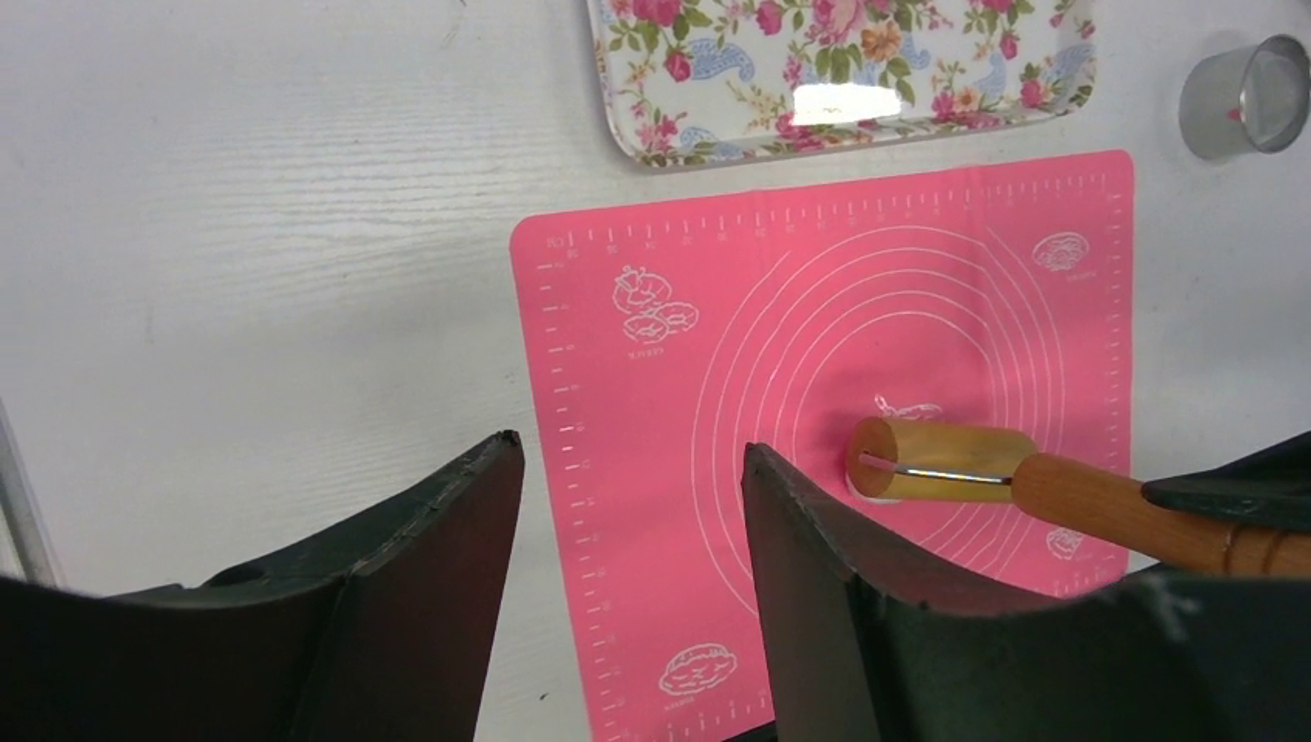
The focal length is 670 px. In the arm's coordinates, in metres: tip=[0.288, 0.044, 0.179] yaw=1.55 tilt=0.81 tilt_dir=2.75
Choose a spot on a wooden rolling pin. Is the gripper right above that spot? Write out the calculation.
Wooden rolling pin: pixel (1062, 490)
Going straight down, the gripper lands at: (511, 363)
Gap right in the image: about 0.197 m
Gap up in the image: about -0.044 m
Image right, in the arm's axes = (cos(yaw), sin(yaw)) = (cos(1.55), sin(1.55)) = (0.021, 1.000)
Image up, in the arm's axes = (-sin(yaw), cos(yaw)) = (-1.000, 0.021)
Move = gap right * image right + gap up * image up = 0.197 * (0.021, 1.000) + (-0.044) * (-1.000, 0.021) = (0.048, 0.196) m
Goal = tip + move = (0.288, 0.044) + (0.048, 0.196) = (0.336, 0.240) m
Length of the move = sqrt(0.048^2 + 0.196^2) = 0.202 m
Lined up (within 0.02 m)? 0.202 >= 0.02, so no
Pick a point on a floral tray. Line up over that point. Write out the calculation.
Floral tray: pixel (739, 78)
Going straight down, the gripper lands at: (511, 363)
Gap right in the image: about 0.112 m
Gap up in the image: about 0.135 m
Image right, in the arm's axes = (cos(yaw), sin(yaw)) = (cos(1.55), sin(1.55)) = (0.021, 1.000)
Image up, in the arm's axes = (-sin(yaw), cos(yaw)) = (-1.000, 0.021)
Move = gap right * image right + gap up * image up = 0.112 * (0.021, 1.000) + 0.135 * (-1.000, 0.021) = (-0.133, 0.115) m
Goal = tip + move = (0.288, 0.044) + (-0.133, 0.115) = (0.155, 0.159) m
Length of the move = sqrt((-0.133)^2 + 0.115^2) = 0.176 m
Lined up already (within 0.02 m)? 0.176 >= 0.02, so no
